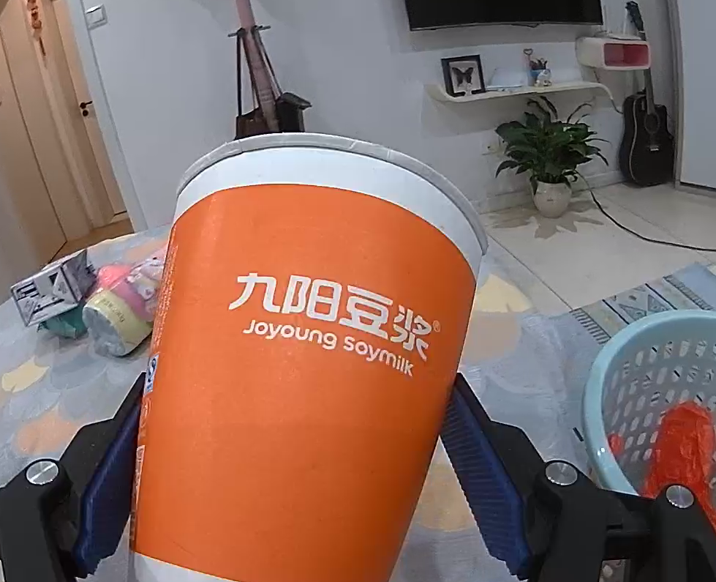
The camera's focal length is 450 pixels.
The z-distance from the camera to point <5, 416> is 10.6 inches.
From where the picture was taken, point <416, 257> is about 3.7 inches away.
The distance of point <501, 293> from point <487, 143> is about 75.6 inches.
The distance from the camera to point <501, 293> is 12.6 inches.
